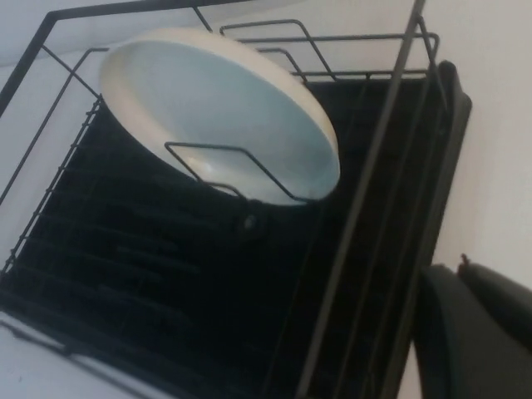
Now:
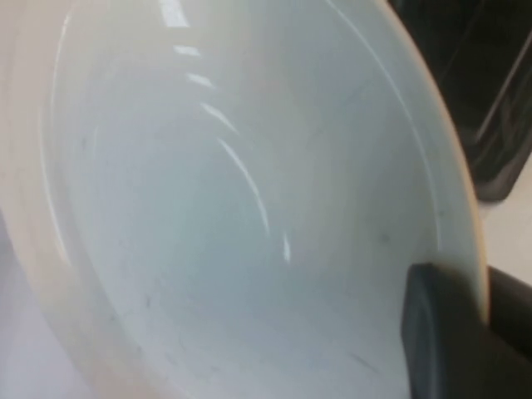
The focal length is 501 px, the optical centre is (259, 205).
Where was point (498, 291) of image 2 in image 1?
on the gripper
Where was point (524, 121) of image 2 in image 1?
[362, 381]
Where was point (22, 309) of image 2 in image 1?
out of view
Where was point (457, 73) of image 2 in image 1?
[296, 320]
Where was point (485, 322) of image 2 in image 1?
on the gripper
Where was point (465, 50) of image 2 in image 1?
[302, 292]
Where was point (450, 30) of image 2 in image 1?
[287, 270]
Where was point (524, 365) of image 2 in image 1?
on the gripper
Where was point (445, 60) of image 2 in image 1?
[285, 304]
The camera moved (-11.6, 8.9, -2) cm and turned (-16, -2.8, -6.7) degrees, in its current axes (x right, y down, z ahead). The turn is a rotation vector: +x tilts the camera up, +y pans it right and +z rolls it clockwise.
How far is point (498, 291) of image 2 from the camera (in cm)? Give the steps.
In image 1: it moves with the camera, so can't triangulate
Estimated depth ≈ 9.8 cm
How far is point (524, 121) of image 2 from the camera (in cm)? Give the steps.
In image 1: (362, 381)
Lens distortion: small
Corrected for the turn = (362, 381) rotated by (16, 2.8, 6.7) degrees = (369, 247)
Shift in x = 369 − 524 = -155 px
Pixels from centre = 369 − 259 = 110 px
Depth = (focal length × move right − pixels from centre × move ahead) / shift = (501 × (-11.6) − 110 × (-2)) / (-155) = (-5811.6 − (-220)) / (-155) = -5591.6 / (-155) = 36.1 cm
